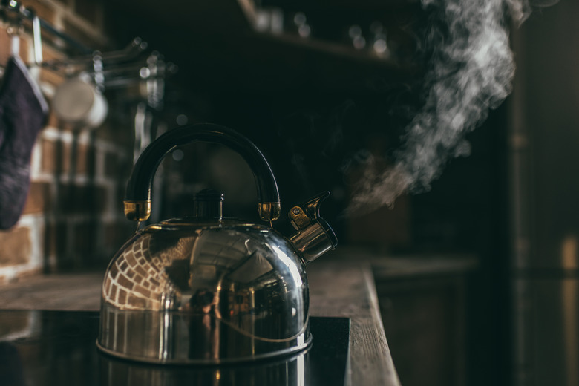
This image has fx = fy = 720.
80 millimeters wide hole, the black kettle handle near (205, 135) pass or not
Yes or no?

No

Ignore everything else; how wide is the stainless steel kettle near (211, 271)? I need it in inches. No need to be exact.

~10 inches

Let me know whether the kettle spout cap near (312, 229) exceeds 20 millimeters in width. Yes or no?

Yes

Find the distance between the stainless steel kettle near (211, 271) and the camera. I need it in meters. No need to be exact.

~0.65 meters

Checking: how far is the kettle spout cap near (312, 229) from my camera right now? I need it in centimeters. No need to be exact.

~76 centimeters

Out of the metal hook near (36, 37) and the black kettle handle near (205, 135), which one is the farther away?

The metal hook

